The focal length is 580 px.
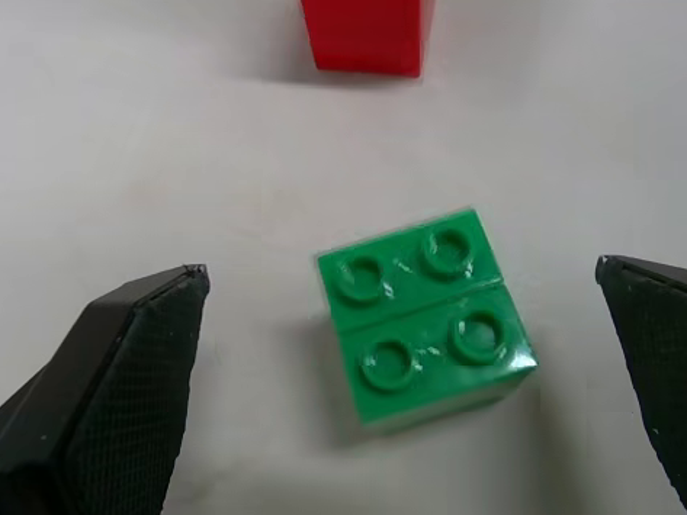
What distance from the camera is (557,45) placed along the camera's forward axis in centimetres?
15.3

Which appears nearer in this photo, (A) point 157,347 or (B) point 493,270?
(A) point 157,347

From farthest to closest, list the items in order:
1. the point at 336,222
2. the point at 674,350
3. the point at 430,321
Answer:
the point at 336,222 > the point at 430,321 > the point at 674,350

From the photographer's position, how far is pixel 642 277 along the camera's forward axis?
91 mm

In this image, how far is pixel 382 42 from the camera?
145mm

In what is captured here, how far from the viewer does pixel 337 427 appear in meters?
0.12

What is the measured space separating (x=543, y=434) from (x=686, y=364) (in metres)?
0.05

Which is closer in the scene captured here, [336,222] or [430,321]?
[430,321]

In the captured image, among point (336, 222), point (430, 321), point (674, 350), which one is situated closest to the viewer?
point (674, 350)

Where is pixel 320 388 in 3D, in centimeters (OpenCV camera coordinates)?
(-0.5, 2.8, 12.5)

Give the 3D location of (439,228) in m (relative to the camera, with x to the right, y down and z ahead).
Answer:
(0.018, -0.006, 0.108)

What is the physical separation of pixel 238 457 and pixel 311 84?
0.321ft

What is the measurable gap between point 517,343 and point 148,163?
0.350ft

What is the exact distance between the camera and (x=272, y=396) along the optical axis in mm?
125

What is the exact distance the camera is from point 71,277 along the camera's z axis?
144 mm

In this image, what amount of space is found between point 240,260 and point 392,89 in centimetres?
6.2

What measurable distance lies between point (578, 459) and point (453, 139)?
0.263 ft

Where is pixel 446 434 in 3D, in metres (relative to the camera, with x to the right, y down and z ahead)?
(0.022, 0.037, 0.119)

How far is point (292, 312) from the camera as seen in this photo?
0.13 meters

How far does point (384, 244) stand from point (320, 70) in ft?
0.24

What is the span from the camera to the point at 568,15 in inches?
6.13

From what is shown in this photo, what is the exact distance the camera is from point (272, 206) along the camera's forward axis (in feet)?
0.48
